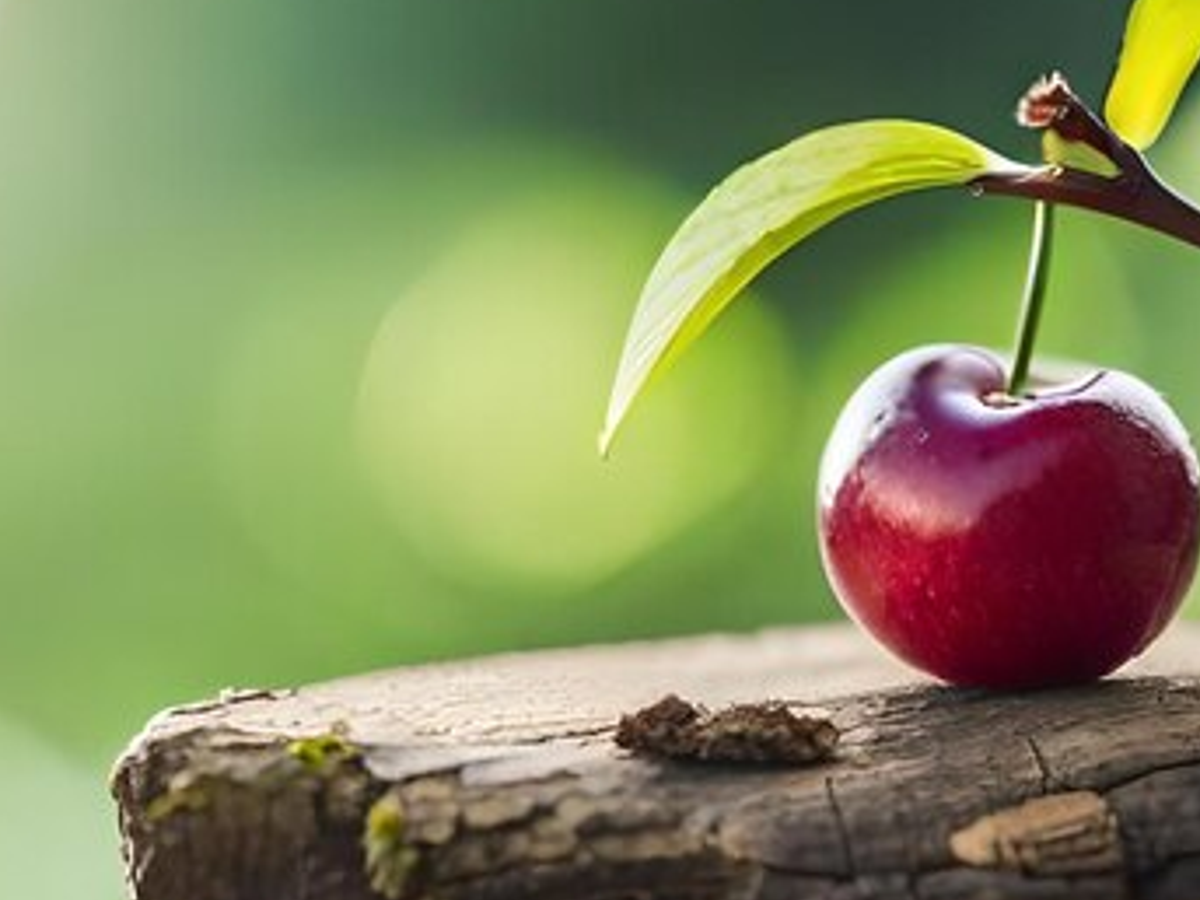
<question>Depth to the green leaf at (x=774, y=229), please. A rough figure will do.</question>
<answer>22 centimeters.</answer>
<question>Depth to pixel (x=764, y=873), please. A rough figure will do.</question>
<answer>20 centimeters.</answer>
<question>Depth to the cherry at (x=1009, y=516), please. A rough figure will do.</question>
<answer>24 centimeters.</answer>
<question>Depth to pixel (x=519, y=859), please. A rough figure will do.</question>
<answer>20 centimeters.</answer>
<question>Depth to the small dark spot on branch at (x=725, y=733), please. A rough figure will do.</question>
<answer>21 centimeters.</answer>
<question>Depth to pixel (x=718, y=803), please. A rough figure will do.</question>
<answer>21 centimeters.</answer>
